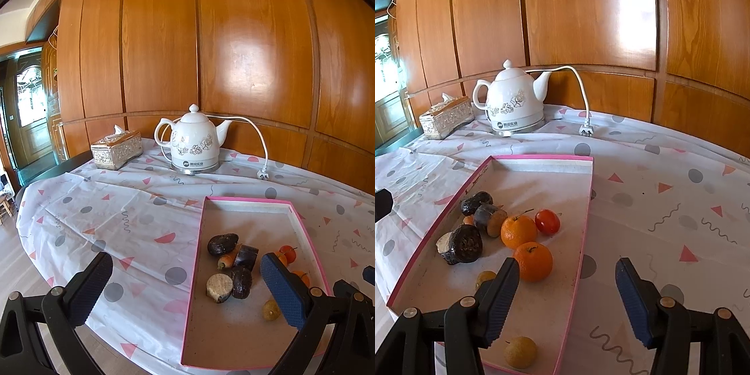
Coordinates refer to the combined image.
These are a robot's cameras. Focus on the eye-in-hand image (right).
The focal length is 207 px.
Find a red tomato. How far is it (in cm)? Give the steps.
Location: (547, 221)
Edge pixels: (542, 209), (553, 235)
Size in the image = sqrt((553 - 542)^2 + (235 - 209)^2) = 28 px
Actual size ≈ 3.1 cm
Depth = focal length * actual size / size in the image = 207 * 3.1 / 28 = 22.9 cm
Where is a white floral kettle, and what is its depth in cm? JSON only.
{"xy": [514, 104], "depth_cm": 44.2}
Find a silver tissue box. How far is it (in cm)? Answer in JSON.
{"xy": [446, 117], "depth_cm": 54.2}
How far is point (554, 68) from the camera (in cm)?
48.9
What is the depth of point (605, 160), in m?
0.369
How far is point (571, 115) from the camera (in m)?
0.522
